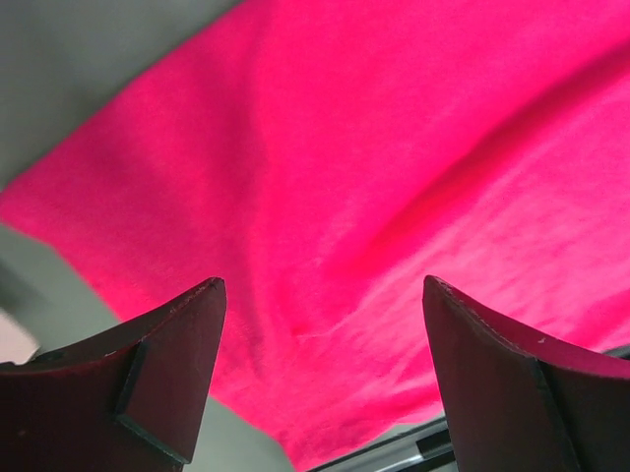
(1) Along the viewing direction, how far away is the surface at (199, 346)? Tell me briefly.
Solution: Estimated at 11.9 centimeters.
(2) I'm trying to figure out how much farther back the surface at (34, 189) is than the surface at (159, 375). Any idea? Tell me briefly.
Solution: About 7.9 centimeters.
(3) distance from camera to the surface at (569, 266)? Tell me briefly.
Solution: 24.3 centimeters from the camera.
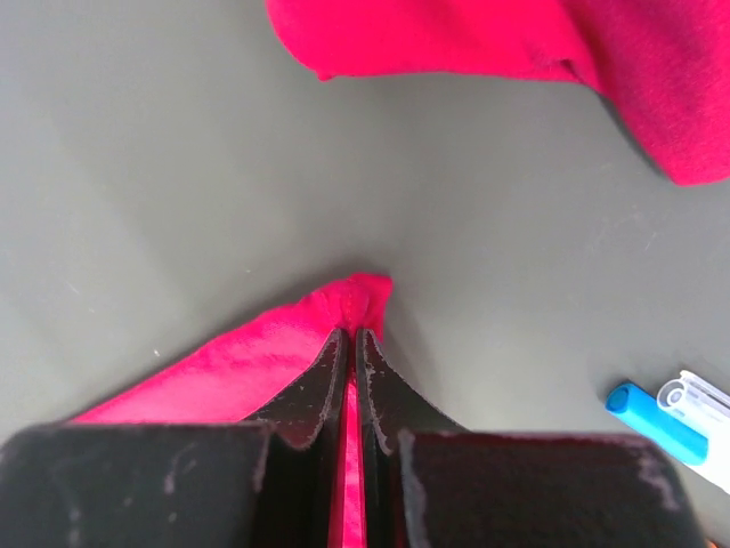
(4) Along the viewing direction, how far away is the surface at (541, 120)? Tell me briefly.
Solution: Estimated at 13.1 centimeters.
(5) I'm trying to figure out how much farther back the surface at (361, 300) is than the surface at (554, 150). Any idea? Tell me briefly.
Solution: About 2.3 centimeters.
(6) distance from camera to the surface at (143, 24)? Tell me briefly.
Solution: 15.1 centimeters from the camera.
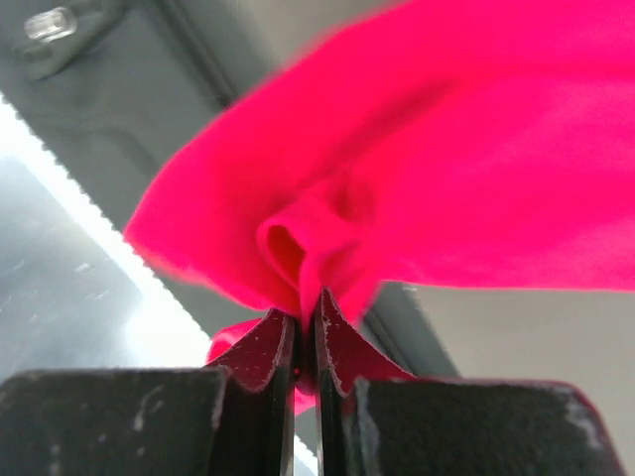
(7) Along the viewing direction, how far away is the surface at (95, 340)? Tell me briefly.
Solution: Estimated at 31.5 centimeters.
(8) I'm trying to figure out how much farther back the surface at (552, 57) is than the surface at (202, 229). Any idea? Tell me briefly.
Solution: About 4.1 centimeters.
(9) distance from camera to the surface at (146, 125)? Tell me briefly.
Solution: 22.6 centimeters from the camera.
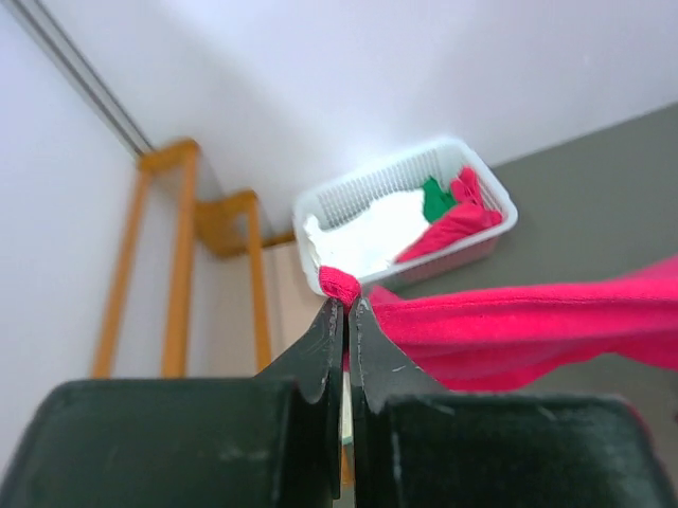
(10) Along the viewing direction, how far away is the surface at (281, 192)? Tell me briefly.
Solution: Estimated at 81.7 centimeters.
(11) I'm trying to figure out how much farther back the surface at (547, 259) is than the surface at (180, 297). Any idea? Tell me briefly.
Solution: About 20.7 centimeters.
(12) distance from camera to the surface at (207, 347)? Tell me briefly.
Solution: 69.6 centimeters from the camera.
